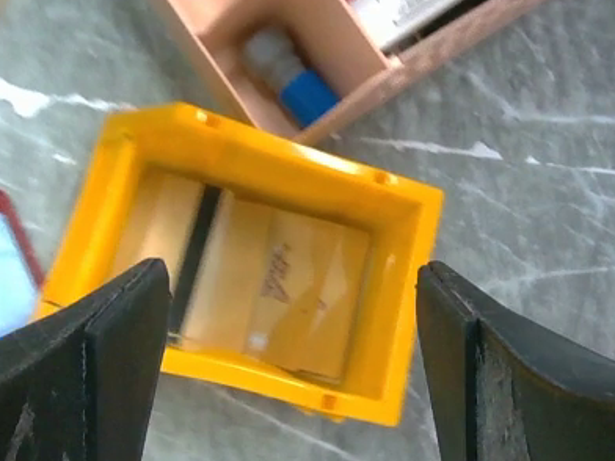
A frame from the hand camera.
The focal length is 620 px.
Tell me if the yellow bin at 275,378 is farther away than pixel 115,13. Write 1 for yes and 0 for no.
0
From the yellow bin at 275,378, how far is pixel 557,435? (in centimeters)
Roughly 22.5 cm.
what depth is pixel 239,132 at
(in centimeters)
29.4 cm or so.
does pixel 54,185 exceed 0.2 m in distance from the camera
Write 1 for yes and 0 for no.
1
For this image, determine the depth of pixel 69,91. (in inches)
14.1 in, roughly.
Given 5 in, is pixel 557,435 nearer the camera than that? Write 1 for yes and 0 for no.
1
